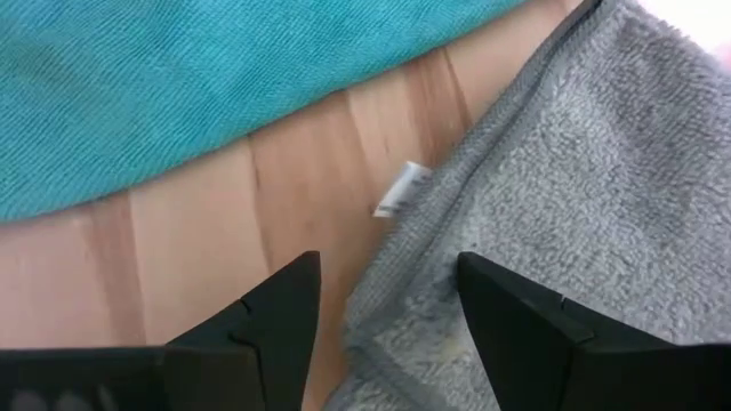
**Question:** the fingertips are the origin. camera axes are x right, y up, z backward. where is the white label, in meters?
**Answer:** (0.008, 0.029, -0.026)

